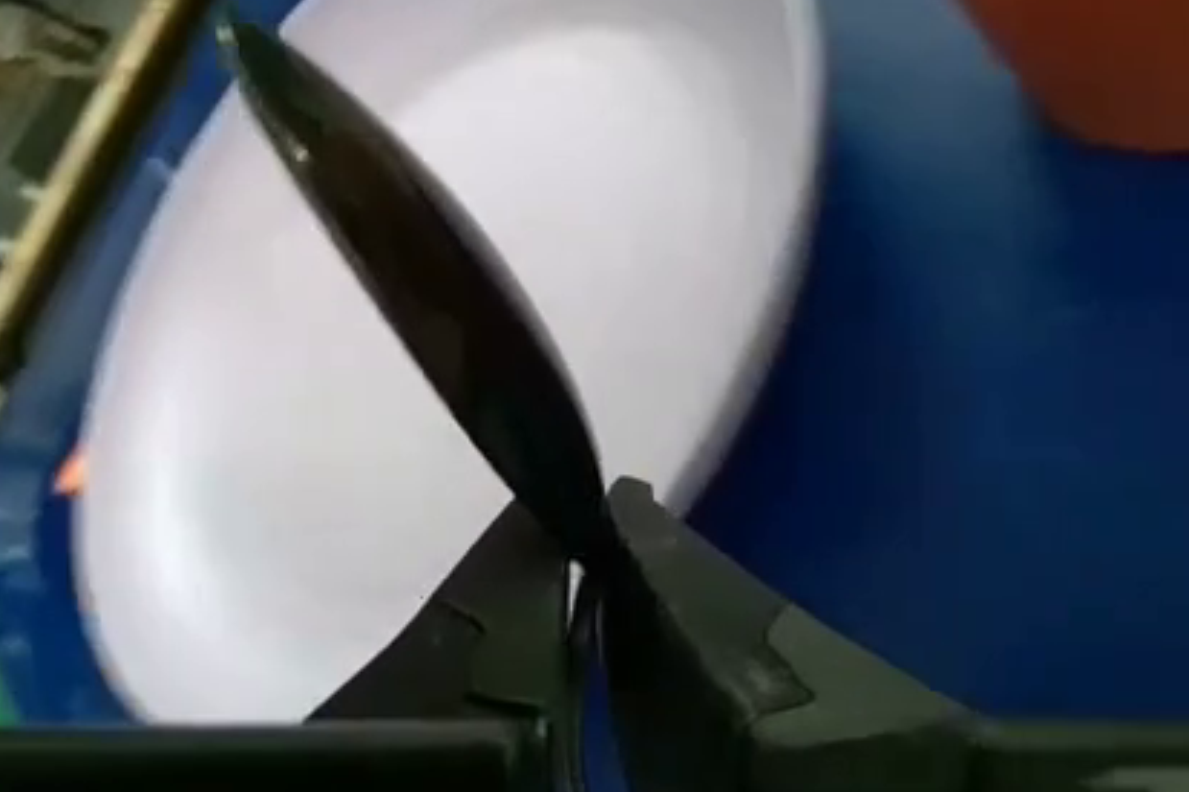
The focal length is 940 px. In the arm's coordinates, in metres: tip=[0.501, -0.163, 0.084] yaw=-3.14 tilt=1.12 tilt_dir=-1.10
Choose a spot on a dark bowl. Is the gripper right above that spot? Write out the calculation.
Dark bowl: pixel (525, 485)
Going straight down, the gripper lands at: (891, 670)
Offset right in the image ~ 0.010 m, ignoring height (the point only appears left of the landing spot because of the viewpoint)
Offset up in the image ~ -0.006 m, ignoring height (the point only appears above the landing spot because of the viewpoint)
Image right, in the arm's axes = (cos(yaw), sin(yaw)) = (cos(-3.14), sin(-3.14)) = (-1.000, -0.002)
Image up, in the arm's axes = (-sin(yaw), cos(yaw)) = (0.002, -1.000)
Move = offset right * image right + offset up * image up = 0.010 * (-1.000, -0.002) + (-0.006) * (0.002, -1.000) = (-0.010, 0.006) m
New position = tip + move = (0.501, -0.163) + (-0.010, 0.006) = (0.491, -0.157) m
Length of the move = sqrt((-0.010)**2 + 0.006**2) = 0.012 m
Lined up (within 0.02 m)? 0.012 < 0.02, so yes
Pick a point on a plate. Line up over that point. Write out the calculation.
Plate: pixel (603, 180)
Going straight down, the gripper lands at: (891, 670)
Offset right in the image ~ -0.045 m
Offset up in the image ~ 0.136 m
Image right, in the arm's axes = (cos(yaw), sin(yaw)) = (cos(-3.14), sin(-3.14)) = (-1.000, -0.002)
Image up, in the arm's axes = (-sin(yaw), cos(yaw)) = (0.002, -1.000)
Move = offset right * image right + offset up * image up = -0.045 * (-1.000, -0.002) + 0.136 * (0.002, -1.000) = (0.045, -0.136) m
New position = tip + move = (0.501, -0.163) + (0.045, -0.136) = (0.546, -0.299) m
Length of the move = sqrt(0.045**2 + (-0.136)**2) = 0.143 m
Lined up before the move (within 0.02 m)? 0.143 >= 0.02, so no
